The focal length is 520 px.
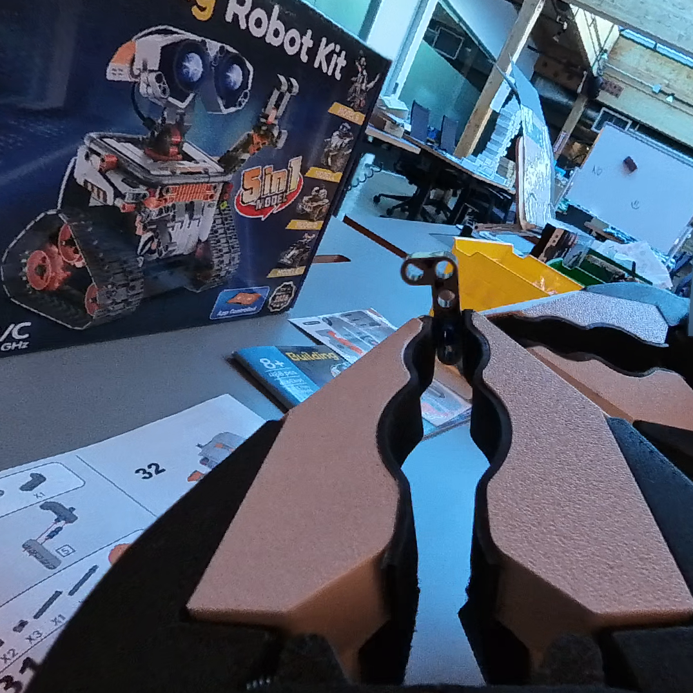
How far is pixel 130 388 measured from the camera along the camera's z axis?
1.059 feet

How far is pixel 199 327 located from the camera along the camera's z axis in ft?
1.345

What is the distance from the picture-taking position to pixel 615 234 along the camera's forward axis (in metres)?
3.477

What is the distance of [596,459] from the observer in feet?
0.259

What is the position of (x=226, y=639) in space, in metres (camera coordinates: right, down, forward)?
(-0.013, 0.035, 0.065)

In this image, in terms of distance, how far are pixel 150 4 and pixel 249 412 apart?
0.689 ft

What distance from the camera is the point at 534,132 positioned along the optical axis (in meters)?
1.359

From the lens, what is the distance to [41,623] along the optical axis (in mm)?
190

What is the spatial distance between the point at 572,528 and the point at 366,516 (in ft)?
0.099

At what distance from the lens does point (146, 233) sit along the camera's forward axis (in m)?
0.327

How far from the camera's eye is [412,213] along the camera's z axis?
4845 mm

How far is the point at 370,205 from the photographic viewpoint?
505.6 cm

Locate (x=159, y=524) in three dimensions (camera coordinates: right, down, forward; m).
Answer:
(-0.026, 0.026, 0.082)

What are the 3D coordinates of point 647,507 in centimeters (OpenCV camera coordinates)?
(4.5, 2.4, 6.9)
